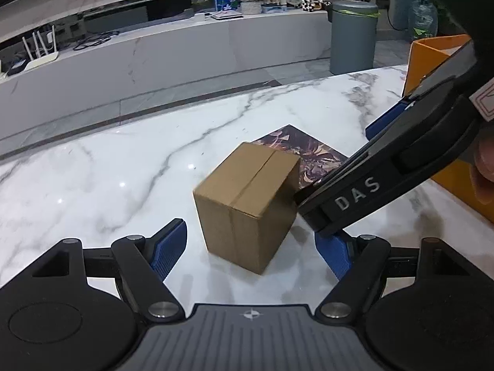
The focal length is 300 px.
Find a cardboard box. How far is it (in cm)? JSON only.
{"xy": [244, 204], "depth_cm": 15.5}
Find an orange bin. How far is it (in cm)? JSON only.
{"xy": [428, 53], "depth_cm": 20.0}
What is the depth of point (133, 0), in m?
1.387
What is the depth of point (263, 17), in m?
1.470
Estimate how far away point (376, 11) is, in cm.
126.6
